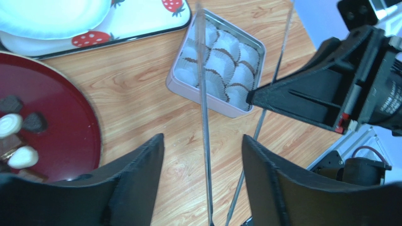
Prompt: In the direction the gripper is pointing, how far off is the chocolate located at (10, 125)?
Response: In the pointing direction, the distance still to close between the jaws and the chocolate located at (10, 125) is 9.4 centimeters.

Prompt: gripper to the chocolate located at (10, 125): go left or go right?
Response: In the photo, the chocolate located at (10, 125) is found to the left of the gripper.

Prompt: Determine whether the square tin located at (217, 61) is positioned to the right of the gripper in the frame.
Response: yep

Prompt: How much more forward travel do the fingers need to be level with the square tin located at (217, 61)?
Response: The remaining forward travel before the fingers are even with the square tin located at (217, 61) is 30.1 centimeters.

